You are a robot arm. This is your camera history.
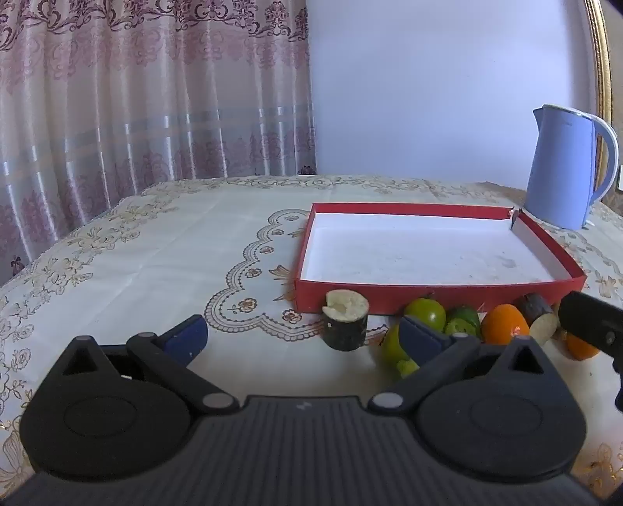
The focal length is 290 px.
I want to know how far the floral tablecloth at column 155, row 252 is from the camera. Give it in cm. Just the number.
35.6

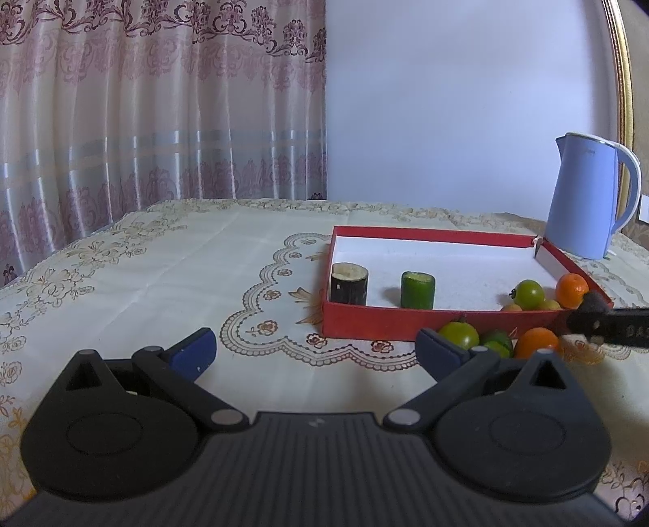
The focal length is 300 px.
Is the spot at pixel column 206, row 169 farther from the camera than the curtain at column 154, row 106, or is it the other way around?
spot at pixel column 206, row 169

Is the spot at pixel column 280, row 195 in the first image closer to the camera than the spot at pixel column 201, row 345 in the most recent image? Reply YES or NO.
NO

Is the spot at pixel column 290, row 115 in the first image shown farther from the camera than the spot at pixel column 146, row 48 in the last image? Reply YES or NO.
YES

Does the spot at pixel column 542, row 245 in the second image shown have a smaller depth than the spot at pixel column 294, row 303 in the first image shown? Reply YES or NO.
NO

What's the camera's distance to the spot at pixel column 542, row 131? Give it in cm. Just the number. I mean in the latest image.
80.0

